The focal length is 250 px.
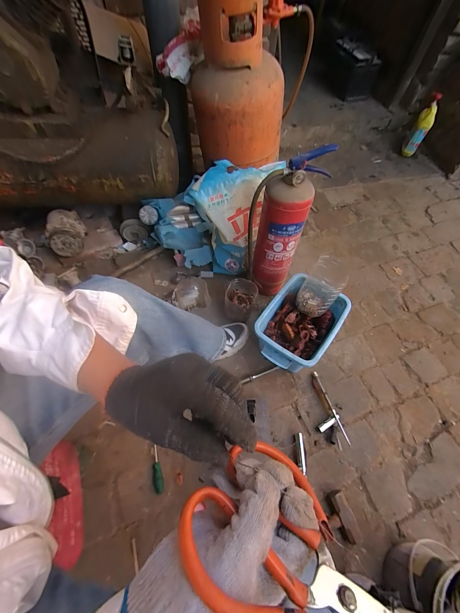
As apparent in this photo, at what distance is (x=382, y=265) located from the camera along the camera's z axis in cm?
99.0

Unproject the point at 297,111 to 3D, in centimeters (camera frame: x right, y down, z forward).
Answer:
(36.9, -104.7, 138.5)

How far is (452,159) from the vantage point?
1195mm

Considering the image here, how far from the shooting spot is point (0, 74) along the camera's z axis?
2.184 ft

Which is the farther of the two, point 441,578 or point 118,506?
point 118,506

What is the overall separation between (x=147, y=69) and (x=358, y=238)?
1075mm

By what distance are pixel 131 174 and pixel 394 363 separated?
106.4 centimetres

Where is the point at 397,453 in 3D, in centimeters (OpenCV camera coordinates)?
(45.4, 39.9, 67.1)

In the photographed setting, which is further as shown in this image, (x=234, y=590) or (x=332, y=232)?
(x=332, y=232)

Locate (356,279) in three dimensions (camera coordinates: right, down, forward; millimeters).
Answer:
(483, -102, 961)

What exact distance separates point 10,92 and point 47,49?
152 millimetres

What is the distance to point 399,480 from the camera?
0.643 m

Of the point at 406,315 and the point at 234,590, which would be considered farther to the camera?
the point at 406,315

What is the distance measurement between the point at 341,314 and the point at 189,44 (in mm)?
976

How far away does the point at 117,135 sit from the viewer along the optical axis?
2.678ft

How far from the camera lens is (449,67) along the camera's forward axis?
1.157 m

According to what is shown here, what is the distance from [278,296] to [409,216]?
83.2 centimetres

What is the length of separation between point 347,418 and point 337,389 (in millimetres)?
81

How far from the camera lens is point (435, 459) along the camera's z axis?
65.4cm

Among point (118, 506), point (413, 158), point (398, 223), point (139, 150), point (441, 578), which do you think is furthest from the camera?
point (413, 158)

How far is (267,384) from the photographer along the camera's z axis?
76.1 centimetres

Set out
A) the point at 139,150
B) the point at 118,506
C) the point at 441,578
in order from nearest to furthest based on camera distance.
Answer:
the point at 441,578 < the point at 118,506 < the point at 139,150

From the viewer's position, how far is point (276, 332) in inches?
30.49
